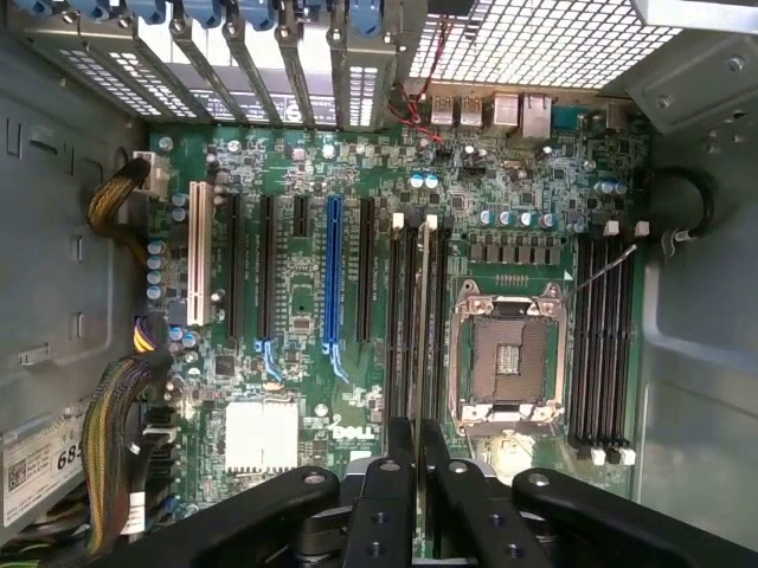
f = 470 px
Would the CPU socket go between two walls 3 cm apart? Answer in JSON.
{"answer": false}
